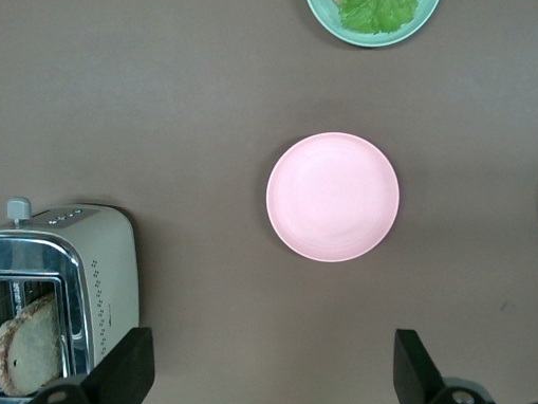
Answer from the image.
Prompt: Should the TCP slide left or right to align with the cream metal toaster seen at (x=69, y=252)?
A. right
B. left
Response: B

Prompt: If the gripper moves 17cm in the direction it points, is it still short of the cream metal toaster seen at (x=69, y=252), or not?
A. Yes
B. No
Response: A

